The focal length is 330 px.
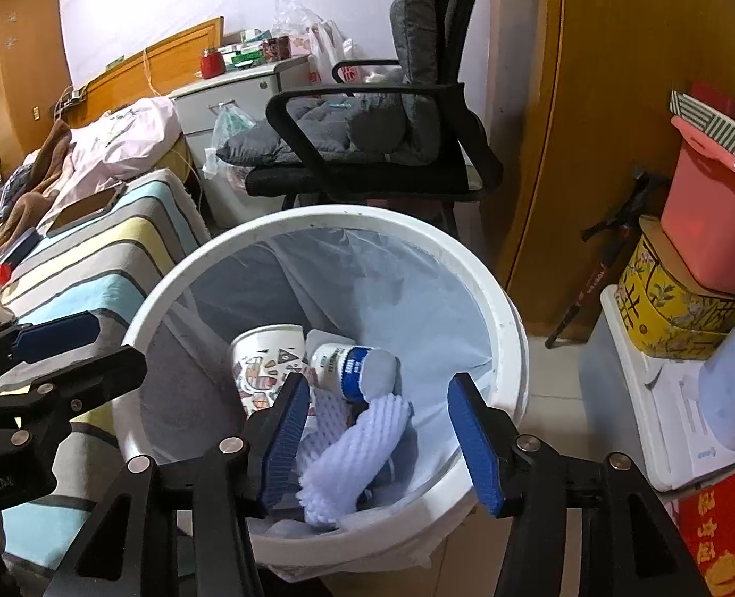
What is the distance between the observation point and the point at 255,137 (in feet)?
1.86

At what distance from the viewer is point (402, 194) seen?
0.54 m

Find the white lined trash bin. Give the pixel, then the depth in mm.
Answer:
(511,352), 148 mm

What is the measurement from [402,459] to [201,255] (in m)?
0.21

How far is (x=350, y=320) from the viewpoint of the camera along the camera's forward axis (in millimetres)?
297

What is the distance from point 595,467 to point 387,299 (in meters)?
0.21

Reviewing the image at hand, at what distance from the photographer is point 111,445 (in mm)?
145

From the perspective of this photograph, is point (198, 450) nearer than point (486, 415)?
No

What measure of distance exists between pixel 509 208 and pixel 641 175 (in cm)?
27.0

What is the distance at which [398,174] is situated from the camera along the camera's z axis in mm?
527

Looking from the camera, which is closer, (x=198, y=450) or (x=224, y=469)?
(x=224, y=469)

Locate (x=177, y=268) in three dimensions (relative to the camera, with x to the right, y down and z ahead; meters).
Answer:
(-0.141, -0.023, 0.213)

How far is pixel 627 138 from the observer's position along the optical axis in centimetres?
34.5

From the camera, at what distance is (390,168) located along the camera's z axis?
0.53 metres

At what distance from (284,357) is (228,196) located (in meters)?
0.96

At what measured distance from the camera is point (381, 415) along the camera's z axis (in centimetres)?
21.6

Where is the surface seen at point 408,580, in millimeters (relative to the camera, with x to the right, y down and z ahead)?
(66, 477, 398)

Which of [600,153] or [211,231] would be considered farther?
[211,231]
